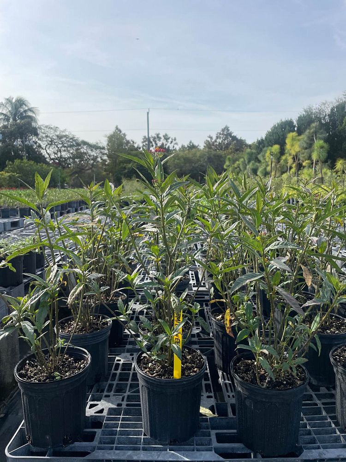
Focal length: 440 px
Distance from the yellow plant label located at (179, 343) to the surface at (170, 384)?
a: 8.6 centimetres
b: 5.2 centimetres
c: 1.9 centimetres
d: 3.1 centimetres
Answer: a
What's the z-distance of the yellow plant label from the camera?
a: 94.2 centimetres
b: 43.3 centimetres
Answer: a
Farther one, the surface at (327, 393) or the pot rim located at (257, 386)?
a: the pot rim located at (257, 386)
b: the surface at (327, 393)
Answer: b
Give the depth of the plastic nursery pot located at (267, 415) relative to the camera.
a: 91.2 centimetres
b: 45.5 centimetres
Answer: a
the depth at the surface at (170, 384)?
a: 92.8 centimetres
b: 261.3 centimetres
c: 155.7 centimetres
d: 55.3 centimetres
Answer: a
